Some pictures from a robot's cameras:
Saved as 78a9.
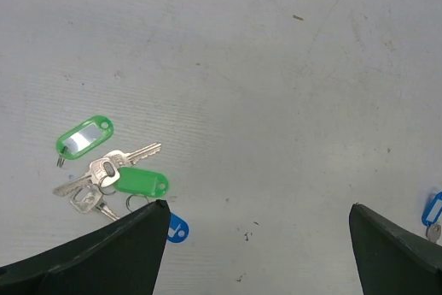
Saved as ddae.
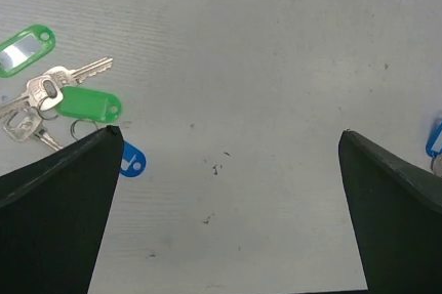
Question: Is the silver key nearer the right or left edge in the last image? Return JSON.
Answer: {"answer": "left"}

